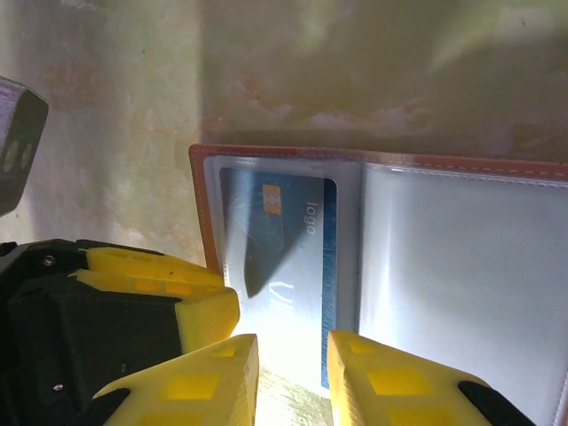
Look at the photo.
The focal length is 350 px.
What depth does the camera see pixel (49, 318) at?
It's roughly 10.4 centimeters from the lens.
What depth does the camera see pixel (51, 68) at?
It's roughly 23.0 centimeters from the lens.
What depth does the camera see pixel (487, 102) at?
It's roughly 9.5 centimeters from the lens.
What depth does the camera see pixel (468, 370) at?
It's roughly 10.2 centimeters from the lens.
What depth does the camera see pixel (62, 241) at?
It's roughly 15.4 centimeters from the lens.
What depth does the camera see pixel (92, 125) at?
It's roughly 21.7 centimeters from the lens.
